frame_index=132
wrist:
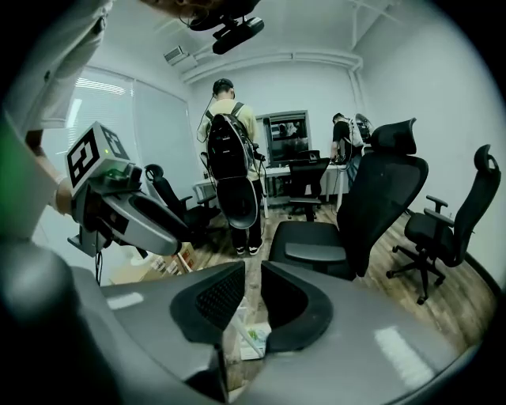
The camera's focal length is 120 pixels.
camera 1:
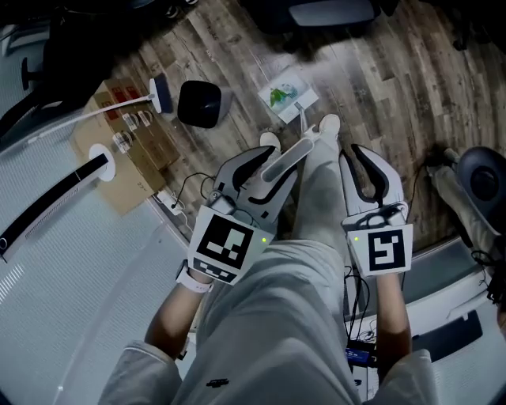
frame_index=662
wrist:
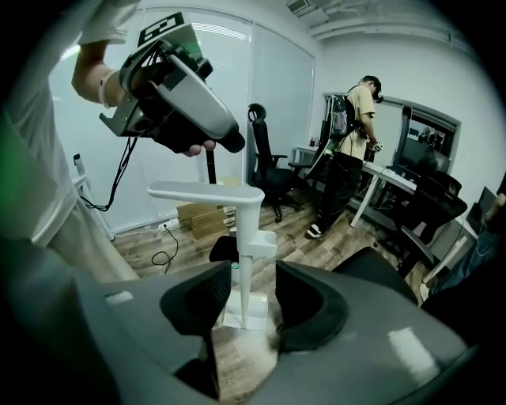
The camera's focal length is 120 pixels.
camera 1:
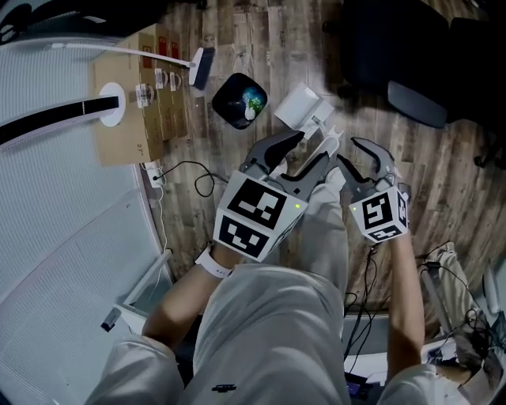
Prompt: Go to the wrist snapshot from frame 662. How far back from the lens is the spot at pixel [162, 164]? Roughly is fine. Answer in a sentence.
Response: Along the camera's viewing axis, the spot at pixel [162, 164] is 101 cm out.

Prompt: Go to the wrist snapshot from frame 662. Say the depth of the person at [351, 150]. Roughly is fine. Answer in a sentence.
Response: The person at [351, 150] appears at a camera distance of 78 cm.

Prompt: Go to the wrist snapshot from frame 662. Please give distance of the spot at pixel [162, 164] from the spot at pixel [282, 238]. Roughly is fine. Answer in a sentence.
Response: The vector from the spot at pixel [162, 164] to the spot at pixel [282, 238] has a length of 139 cm.

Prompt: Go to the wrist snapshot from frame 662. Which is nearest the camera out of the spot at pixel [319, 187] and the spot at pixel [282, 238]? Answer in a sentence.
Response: Between the spot at pixel [319, 187] and the spot at pixel [282, 238], the one closer to the camera is the spot at pixel [282, 238].

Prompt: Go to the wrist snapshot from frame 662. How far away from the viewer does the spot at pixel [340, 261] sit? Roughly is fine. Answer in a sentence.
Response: From the lens, the spot at pixel [340, 261] is about 87 cm away.

